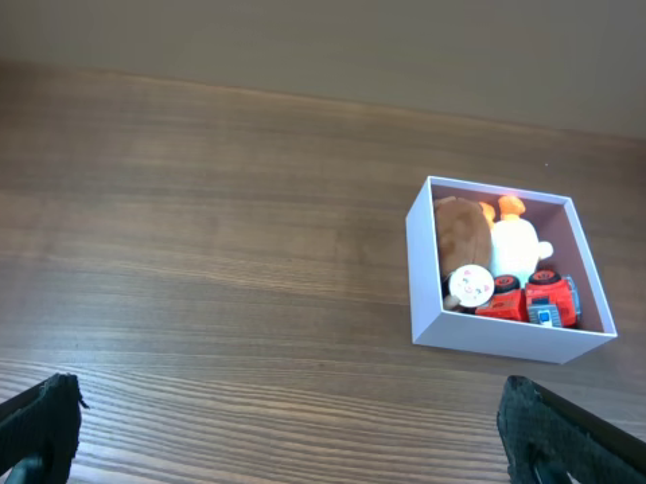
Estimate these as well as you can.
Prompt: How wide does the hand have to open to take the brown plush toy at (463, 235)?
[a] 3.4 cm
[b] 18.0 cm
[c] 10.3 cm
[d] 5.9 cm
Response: d

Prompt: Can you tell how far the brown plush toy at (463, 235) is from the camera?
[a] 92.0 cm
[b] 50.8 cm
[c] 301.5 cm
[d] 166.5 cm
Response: b

